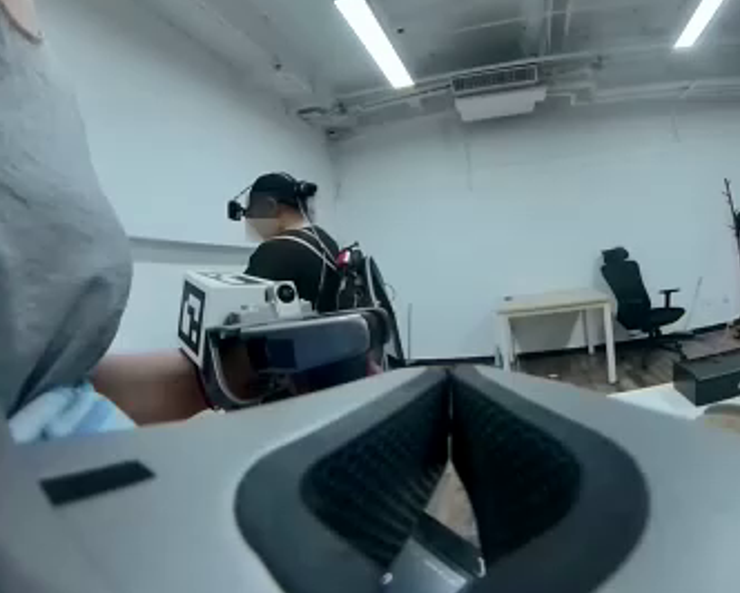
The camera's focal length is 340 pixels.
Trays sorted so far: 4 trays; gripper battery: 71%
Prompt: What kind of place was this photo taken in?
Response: It was taken in an indoor room with plain pale walls and exposed ceiling fittings.

Prompt: Can you see whether the surface at (426,317) or the surface at (232,90) is farther from the camera?
Response: the surface at (426,317)

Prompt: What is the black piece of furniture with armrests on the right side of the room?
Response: It is an office chair with a headrest.

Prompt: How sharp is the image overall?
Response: Somewhat soft and blurry

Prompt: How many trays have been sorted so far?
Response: 4 trays

Prompt: Say the depth of the spot @ (725,373). No need to be exact.
Response: about 55 cm

Prompt: Verify: the surface at (651,88) has smaller depth from the camera than the surface at (255,324). (Y/N)
Response: N

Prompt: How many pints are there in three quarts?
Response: 6 pints

